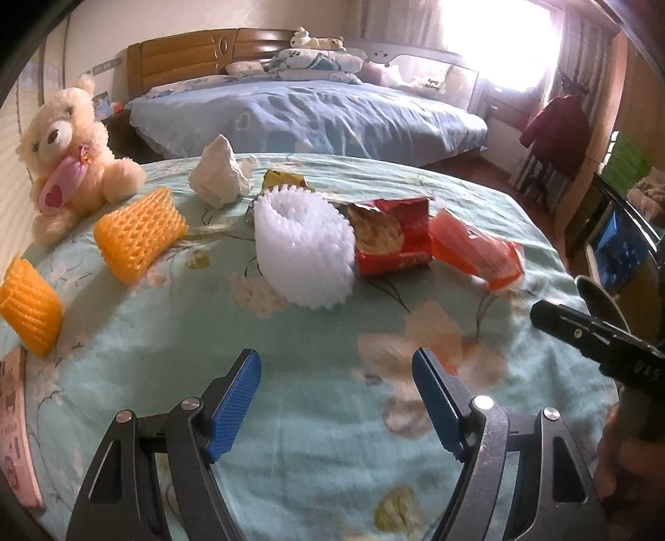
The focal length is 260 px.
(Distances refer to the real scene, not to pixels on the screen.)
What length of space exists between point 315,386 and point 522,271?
0.192 metres

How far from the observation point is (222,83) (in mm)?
1296

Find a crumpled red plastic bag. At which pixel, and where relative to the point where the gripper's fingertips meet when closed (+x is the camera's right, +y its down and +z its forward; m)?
(477,249), offset (0.114, -0.064, 0.051)

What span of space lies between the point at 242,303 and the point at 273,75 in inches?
75.99

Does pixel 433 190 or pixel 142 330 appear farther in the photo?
pixel 433 190

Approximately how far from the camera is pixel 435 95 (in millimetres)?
1423

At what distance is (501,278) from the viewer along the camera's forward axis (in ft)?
0.591

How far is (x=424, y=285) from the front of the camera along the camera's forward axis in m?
0.196

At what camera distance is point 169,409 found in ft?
0.368

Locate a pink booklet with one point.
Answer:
(13,428)

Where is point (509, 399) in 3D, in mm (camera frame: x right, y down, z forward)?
(121, 79, 136)

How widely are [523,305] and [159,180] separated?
0.463 meters

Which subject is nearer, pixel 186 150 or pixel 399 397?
pixel 399 397

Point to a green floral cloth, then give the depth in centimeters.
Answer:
(315, 366), 14.4 centimeters

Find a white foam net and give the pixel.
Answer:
[305, 254]

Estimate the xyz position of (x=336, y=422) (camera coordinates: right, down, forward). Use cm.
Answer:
(0.0, 7.3, 12.4)

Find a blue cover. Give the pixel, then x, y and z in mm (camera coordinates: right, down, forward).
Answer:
[307,112], at (-56, -341, 419)

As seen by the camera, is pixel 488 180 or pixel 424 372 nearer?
pixel 424 372

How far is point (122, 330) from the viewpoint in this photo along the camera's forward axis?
0.447 ft

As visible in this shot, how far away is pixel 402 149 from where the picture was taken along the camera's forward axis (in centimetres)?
64.5

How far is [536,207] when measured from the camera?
1675 millimetres

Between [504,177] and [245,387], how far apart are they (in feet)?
9.144

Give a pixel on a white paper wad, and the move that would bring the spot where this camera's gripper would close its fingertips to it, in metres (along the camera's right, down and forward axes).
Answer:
(220,175), offset (-0.112, -0.142, 0.083)
